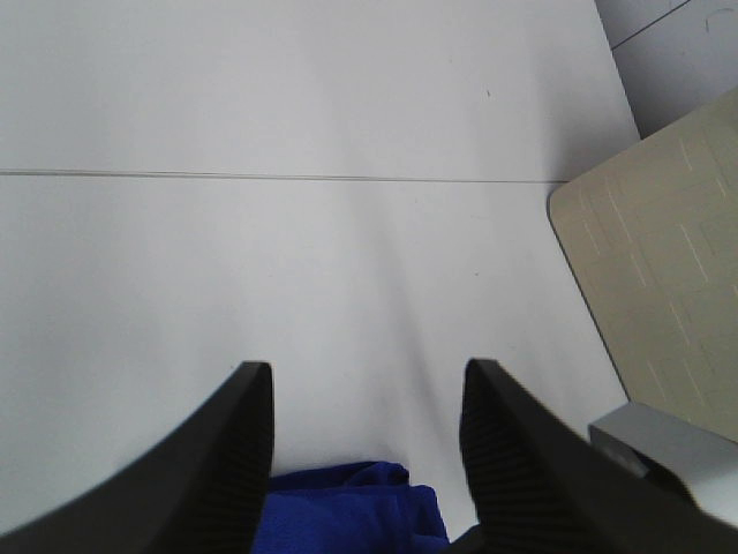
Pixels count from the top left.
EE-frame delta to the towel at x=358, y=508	left: 3 mm, down: 190 mm and forward: 162 mm
